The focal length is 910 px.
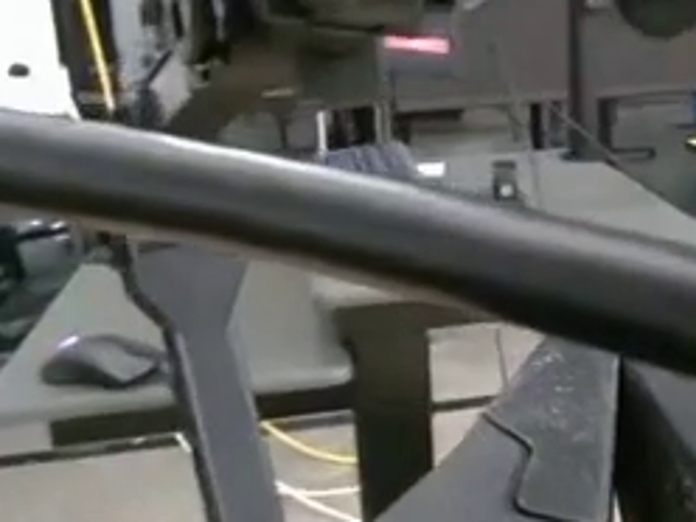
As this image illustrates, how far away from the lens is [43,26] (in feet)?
10.121

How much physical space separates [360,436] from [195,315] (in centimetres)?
45.1

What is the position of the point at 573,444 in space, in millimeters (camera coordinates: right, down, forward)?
(17, 14, 69)

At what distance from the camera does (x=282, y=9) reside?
29.6 cm

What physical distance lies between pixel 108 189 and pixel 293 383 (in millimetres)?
911

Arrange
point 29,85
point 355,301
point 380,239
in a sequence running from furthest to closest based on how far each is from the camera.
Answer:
point 29,85 > point 355,301 > point 380,239

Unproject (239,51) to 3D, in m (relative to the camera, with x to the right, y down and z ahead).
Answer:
(-0.040, -0.080, 0.354)

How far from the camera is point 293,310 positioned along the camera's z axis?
112.0cm

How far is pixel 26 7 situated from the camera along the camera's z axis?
9.899 feet

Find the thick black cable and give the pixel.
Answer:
[453, 239]

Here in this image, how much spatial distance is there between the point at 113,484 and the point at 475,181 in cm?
174.3

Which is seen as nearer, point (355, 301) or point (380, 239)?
point (380, 239)

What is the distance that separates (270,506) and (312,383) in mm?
369

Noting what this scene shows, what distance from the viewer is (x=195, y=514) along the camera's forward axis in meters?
2.415

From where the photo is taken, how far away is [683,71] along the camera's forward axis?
2.860m

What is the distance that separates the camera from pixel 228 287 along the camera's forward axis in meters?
0.594

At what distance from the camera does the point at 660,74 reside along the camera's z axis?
2872mm

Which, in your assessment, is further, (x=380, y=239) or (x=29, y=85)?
(x=29, y=85)
